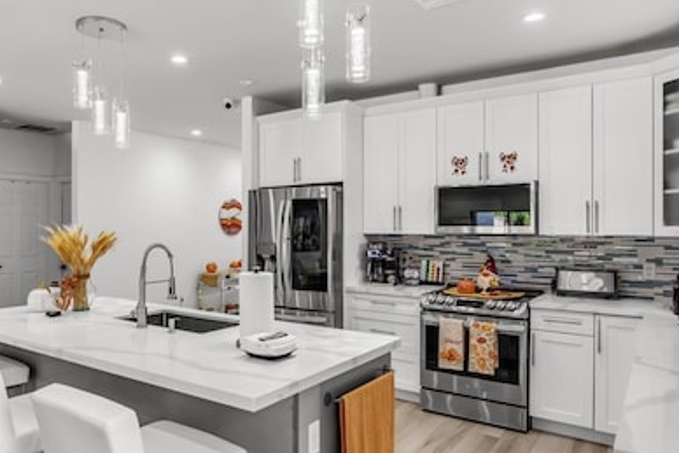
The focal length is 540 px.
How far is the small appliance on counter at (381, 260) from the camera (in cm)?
473.0
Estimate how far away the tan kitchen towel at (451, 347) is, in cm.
388.3
